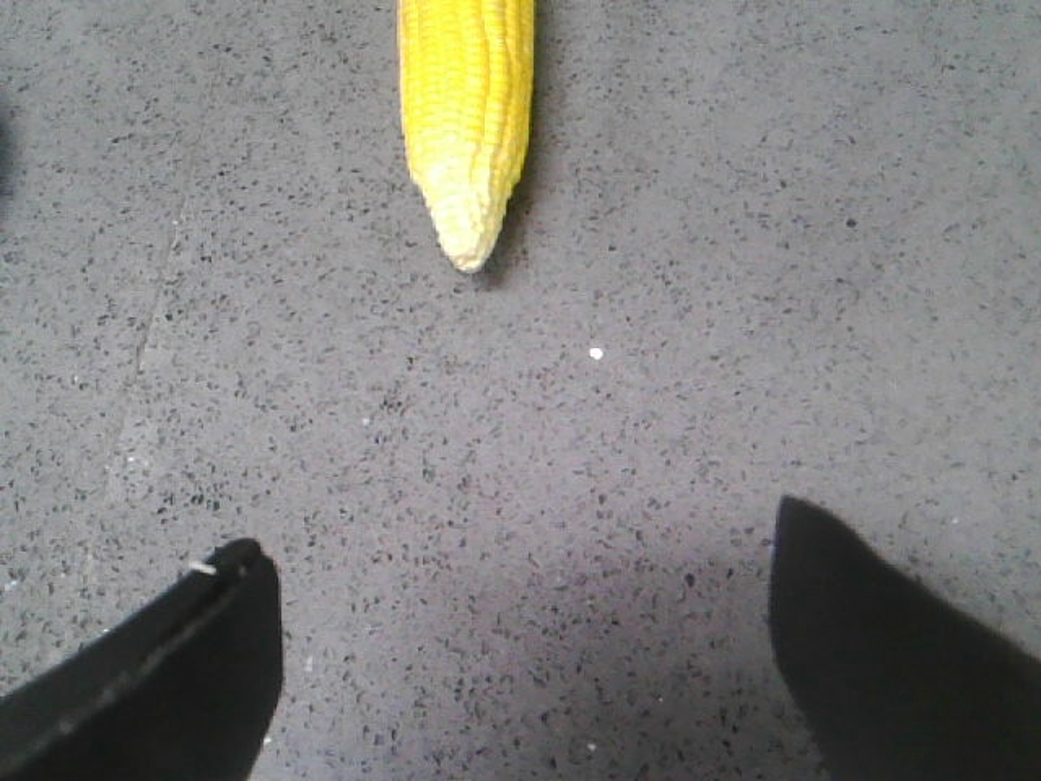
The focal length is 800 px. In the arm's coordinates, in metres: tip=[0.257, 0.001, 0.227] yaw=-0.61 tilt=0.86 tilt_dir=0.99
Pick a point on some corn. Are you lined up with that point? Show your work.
Corn: at (467, 49)
Spot straight below the gripper: (555, 693)
Error right in the picture ≈ -0.020 m
Error up in the picture ≈ 0.191 m
Picture right, in the arm's axes = (cos(yaw), sin(yaw)) = (cos(-0.61), sin(-0.61)) = (0.820, -0.573)
Picture up, in the arm's axes = (-sin(yaw), cos(yaw)) = (0.573, 0.820)
Move = error right · picture right + error up · picture up = -0.020 · (0.820, -0.573) + 0.191 · (0.573, 0.820) = (0.093, 0.168) m
Target = tip + move = (0.257, 0.001) + (0.093, 0.168) = (0.350, 0.169) m
Length of the move = √(0.093² + 0.168²) = 0.192 m
Lined up (within 0.02 m)? 0.192 ≥ 0.02, so no
